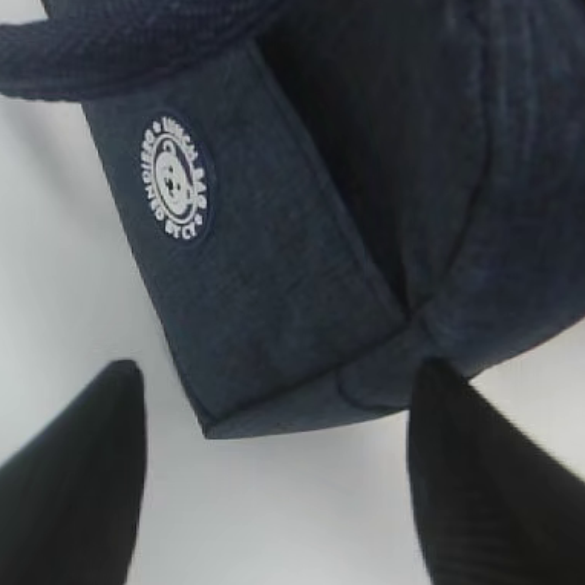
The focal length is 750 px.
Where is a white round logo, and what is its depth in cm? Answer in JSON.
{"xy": [175, 178], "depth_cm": 20.6}
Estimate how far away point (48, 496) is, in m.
0.079
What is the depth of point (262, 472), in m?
0.256
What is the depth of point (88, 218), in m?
0.277
